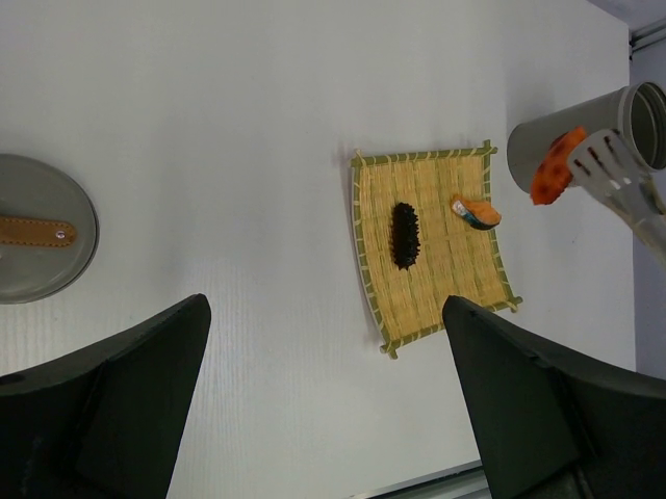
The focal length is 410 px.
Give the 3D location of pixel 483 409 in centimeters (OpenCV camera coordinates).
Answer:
(4.2, 4.4, 11.4)

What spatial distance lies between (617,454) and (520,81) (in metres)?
0.633

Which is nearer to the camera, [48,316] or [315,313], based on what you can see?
[48,316]

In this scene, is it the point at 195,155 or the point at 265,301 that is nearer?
the point at 195,155

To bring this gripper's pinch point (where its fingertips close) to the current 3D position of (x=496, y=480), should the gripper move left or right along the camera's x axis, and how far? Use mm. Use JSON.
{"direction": "right", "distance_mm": 45}

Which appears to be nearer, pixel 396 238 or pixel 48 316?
pixel 48 316

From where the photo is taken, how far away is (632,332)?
69.5 centimetres

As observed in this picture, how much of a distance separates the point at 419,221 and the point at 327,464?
28.1 centimetres

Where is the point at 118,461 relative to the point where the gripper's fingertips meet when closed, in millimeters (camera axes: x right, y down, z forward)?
(-44, 25, -64)

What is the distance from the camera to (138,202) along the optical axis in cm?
34.0

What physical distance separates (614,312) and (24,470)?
80.1cm

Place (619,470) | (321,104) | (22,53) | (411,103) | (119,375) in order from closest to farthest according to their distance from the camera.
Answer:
(619,470) → (119,375) → (22,53) → (321,104) → (411,103)

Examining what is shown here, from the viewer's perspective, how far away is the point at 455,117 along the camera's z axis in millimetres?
516

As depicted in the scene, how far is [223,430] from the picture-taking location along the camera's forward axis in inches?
14.33

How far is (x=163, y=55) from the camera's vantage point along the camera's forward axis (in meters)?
0.354

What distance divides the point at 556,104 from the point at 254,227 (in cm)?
52.2

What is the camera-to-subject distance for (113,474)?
0.274 ft

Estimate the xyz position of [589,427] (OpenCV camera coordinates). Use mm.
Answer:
(43, 29, 68)

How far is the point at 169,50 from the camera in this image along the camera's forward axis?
35.6 cm

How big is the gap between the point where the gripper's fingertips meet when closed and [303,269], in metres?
0.260

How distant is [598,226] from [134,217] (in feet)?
2.242

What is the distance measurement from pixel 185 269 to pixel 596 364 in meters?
0.328

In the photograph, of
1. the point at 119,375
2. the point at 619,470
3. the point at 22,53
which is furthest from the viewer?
the point at 22,53

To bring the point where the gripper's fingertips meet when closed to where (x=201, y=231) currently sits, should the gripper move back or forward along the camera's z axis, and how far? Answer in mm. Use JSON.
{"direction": "forward", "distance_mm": 213}

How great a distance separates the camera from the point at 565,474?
7.5 cm

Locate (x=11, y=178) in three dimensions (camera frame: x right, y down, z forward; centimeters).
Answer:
(-23.3, -5.4, 28.9)

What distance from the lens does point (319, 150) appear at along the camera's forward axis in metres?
0.422
